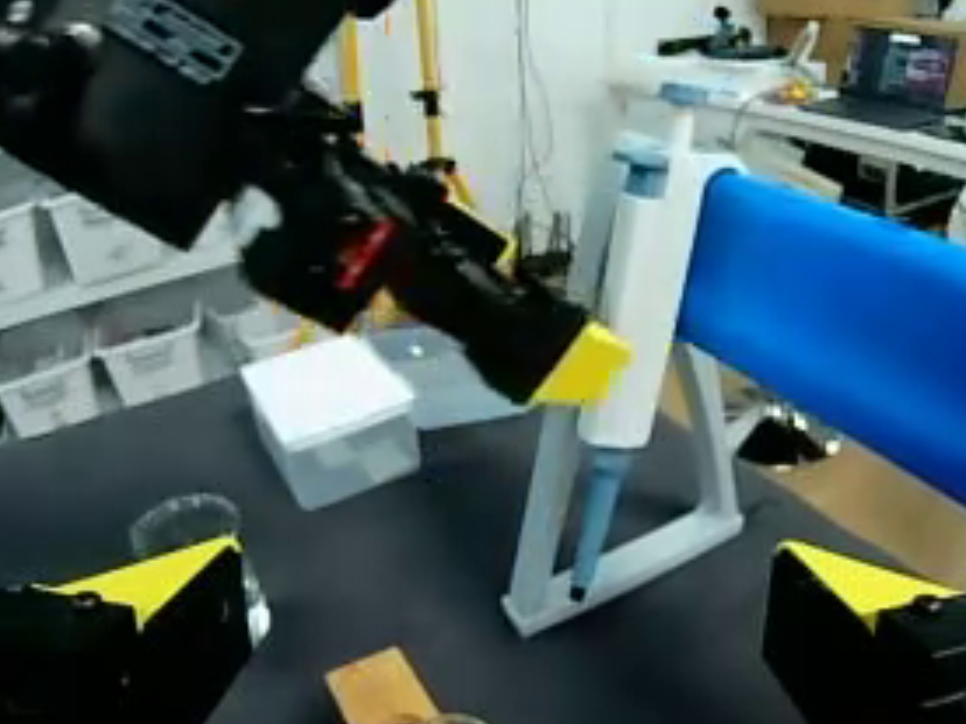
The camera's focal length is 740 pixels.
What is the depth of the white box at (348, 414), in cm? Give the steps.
True size ≈ 11.6 cm
Edge pixels: (263, 443), (412, 394)
Size in the image = sqrt((412 - 263)^2 + (443 - 394)^2) = 157 px
Depth = focal length * true size / size in the image = 740 * 11.6 / 157 = 54.7 cm
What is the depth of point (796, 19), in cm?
293.6
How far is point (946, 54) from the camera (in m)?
1.68
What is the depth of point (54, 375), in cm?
164.6
